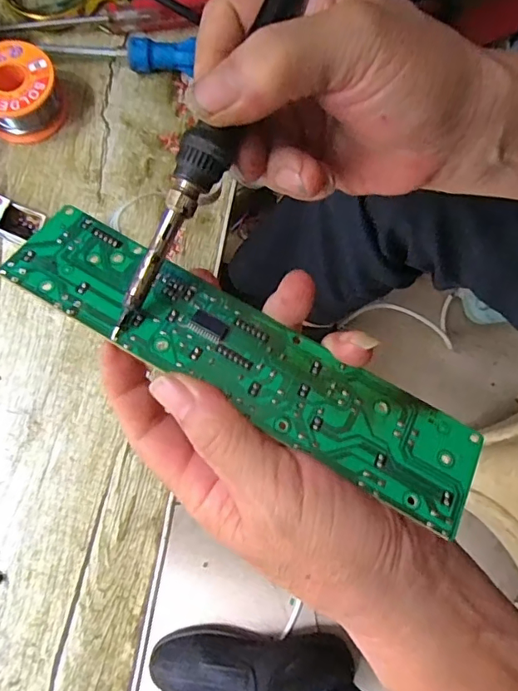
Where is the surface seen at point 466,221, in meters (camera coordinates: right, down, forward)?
(0.122, -0.073, 0.294)

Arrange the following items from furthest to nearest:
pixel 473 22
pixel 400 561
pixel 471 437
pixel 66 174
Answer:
pixel 473 22 → pixel 66 174 → pixel 471 437 → pixel 400 561

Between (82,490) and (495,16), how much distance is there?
0.873 metres

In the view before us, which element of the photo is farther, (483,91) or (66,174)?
(66,174)

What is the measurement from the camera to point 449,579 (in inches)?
7.84

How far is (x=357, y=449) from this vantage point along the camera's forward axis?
0.196m

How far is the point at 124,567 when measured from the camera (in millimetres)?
268

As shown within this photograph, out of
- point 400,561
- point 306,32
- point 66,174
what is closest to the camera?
point 306,32

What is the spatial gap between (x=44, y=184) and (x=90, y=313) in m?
0.158

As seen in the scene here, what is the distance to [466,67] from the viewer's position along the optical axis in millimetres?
189

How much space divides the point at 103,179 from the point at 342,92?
7.31 inches

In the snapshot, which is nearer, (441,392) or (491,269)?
(491,269)

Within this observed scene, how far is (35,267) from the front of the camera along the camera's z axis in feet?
0.682

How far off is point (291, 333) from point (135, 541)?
14.9 centimetres

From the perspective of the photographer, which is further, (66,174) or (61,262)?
(66,174)

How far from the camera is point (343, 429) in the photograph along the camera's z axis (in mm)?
199

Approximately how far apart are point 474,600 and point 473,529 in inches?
23.76

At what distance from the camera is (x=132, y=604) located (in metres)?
0.266

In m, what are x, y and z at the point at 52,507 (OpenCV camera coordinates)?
(-0.113, 0.089, 0.273)

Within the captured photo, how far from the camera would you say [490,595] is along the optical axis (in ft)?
0.674

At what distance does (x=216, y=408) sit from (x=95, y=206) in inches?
7.40

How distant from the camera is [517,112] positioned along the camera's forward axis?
208 mm

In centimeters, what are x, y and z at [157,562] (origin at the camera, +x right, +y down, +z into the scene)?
(-5.5, 11.7, 27.3)
